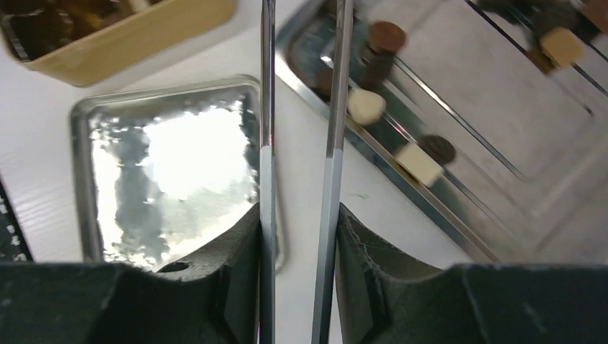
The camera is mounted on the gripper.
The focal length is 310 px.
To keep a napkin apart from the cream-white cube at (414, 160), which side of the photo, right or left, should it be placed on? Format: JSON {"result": "left"}
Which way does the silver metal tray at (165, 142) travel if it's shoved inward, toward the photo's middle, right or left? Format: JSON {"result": "right"}
